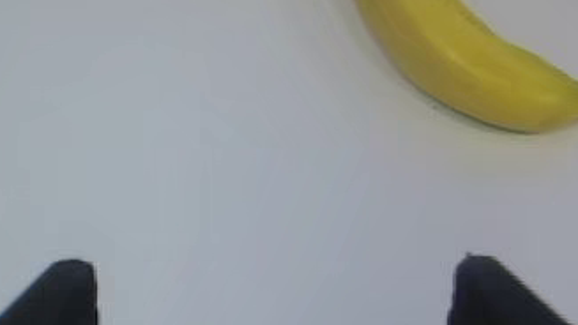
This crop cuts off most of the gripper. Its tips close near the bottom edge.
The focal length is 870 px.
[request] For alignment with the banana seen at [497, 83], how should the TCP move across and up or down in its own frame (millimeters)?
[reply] 99mm to the right, 58mm down
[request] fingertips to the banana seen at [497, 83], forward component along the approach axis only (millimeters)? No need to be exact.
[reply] 249mm
